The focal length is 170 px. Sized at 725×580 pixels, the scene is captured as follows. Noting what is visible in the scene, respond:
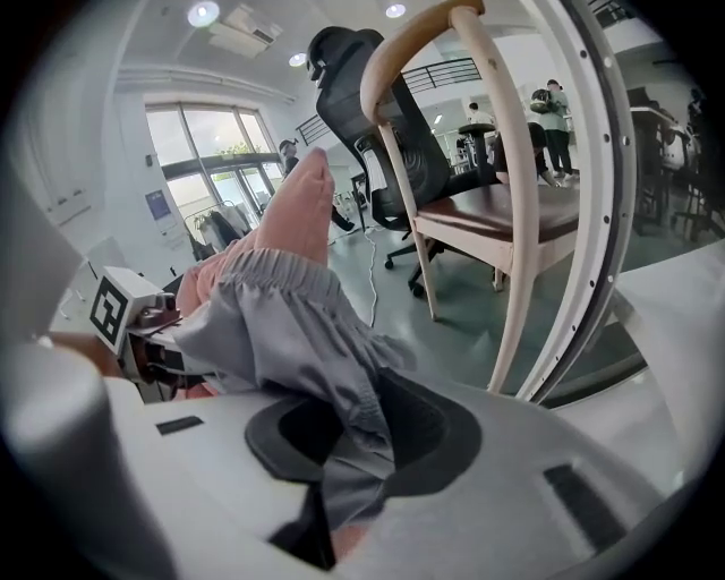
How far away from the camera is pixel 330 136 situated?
13.953 feet

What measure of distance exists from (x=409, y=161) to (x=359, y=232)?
186.5 cm

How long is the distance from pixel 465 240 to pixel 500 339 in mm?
403

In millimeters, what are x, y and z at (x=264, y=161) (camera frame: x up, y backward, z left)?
(3294, -3636, 2683)

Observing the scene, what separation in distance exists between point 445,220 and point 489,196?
16.3cm

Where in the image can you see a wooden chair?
(499, 216)

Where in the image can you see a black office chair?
[350,88]

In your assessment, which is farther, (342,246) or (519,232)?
(342,246)

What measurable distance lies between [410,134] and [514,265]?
0.520 metres

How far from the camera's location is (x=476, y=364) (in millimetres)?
418

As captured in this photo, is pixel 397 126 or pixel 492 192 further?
pixel 397 126

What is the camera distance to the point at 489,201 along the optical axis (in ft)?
0.976

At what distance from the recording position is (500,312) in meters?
0.518

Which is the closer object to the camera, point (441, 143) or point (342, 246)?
point (342, 246)

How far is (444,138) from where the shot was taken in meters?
4.318

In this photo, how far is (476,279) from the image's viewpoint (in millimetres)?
701

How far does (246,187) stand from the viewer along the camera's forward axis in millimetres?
3218

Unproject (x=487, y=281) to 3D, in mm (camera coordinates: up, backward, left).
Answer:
(10, -659, -542)

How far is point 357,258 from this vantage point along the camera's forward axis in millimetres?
1499
